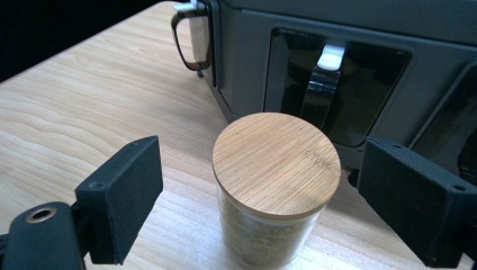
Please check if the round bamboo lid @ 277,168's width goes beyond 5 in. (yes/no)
No.

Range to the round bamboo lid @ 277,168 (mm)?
124 mm.

